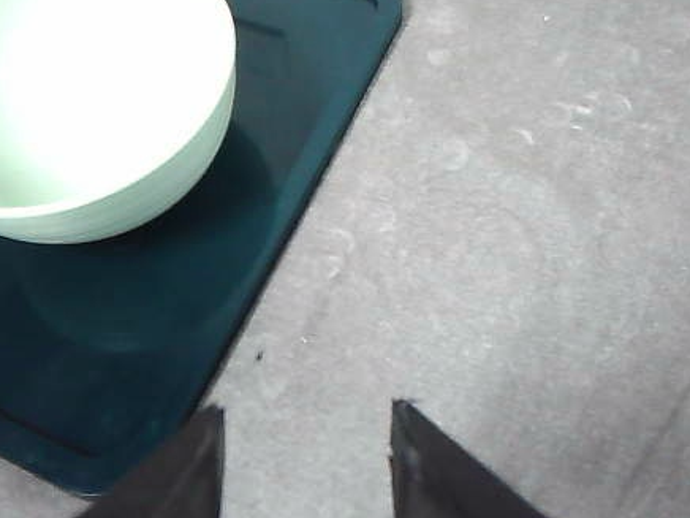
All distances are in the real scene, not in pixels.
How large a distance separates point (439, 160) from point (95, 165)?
0.482 ft

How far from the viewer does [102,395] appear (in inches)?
10.16

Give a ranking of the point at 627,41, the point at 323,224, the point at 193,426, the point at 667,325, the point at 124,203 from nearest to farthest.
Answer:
the point at 193,426 < the point at 124,203 < the point at 667,325 < the point at 323,224 < the point at 627,41

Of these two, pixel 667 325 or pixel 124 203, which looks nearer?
pixel 124 203

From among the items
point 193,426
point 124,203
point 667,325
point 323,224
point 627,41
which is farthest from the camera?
point 627,41

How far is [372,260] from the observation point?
282mm

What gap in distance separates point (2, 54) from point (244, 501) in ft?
0.677

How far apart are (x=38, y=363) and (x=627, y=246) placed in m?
0.227

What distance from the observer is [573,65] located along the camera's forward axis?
1.058 feet

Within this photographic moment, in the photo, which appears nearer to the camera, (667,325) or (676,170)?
(667,325)

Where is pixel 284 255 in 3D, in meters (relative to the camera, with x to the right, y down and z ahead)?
(-0.024, -0.001, 0.286)

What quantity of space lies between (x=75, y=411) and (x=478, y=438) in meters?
0.143

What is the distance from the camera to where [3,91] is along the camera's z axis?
296mm

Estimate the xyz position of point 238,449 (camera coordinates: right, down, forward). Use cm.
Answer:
(-3.7, 6.7, 24.9)

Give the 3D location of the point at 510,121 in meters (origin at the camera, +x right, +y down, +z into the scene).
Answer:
(0.070, -0.059, 0.311)

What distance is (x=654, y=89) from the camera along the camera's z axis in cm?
31.3

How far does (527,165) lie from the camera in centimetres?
29.9

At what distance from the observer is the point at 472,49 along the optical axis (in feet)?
1.088

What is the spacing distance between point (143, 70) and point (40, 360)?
131 millimetres

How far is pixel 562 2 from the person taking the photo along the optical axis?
0.342 m

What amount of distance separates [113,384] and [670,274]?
0.684 ft

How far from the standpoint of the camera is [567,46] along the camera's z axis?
0.328 m

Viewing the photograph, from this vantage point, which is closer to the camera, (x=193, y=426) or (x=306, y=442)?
(x=193, y=426)
